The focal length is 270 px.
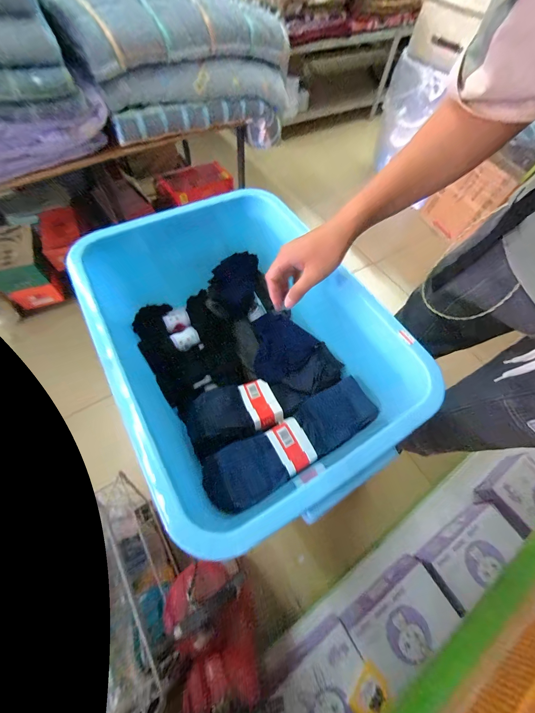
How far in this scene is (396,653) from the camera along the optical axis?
1.943ft

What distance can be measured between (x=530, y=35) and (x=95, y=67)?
3.373ft

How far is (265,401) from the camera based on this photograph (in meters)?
0.509

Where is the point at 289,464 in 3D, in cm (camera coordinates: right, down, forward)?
(3.6, 17.5, 43.9)

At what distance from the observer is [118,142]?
0.863 m

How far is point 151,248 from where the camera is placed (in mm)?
487

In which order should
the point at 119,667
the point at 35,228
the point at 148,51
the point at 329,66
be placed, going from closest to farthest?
the point at 119,667, the point at 148,51, the point at 35,228, the point at 329,66

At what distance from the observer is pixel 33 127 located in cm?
72.0

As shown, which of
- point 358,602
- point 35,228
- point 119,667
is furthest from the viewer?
point 35,228

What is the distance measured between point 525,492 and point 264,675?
0.828 metres

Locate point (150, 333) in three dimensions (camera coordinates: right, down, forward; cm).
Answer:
(-23.6, -4.6, 54.1)

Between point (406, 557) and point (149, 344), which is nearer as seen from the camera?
point (149, 344)

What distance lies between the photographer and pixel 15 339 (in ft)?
3.748

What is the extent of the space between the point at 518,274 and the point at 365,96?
260.4cm

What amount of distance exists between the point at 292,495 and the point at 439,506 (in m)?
0.831

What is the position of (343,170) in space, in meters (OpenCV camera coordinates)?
(0.578, -1.410, 2.043)

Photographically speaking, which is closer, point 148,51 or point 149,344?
point 149,344

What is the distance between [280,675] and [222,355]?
71.5 cm

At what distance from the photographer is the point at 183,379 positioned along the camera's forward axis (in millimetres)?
536

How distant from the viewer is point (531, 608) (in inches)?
16.82

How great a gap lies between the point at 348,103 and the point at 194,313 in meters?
2.473

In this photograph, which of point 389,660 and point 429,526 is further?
point 429,526

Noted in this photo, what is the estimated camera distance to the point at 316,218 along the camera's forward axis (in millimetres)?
2058
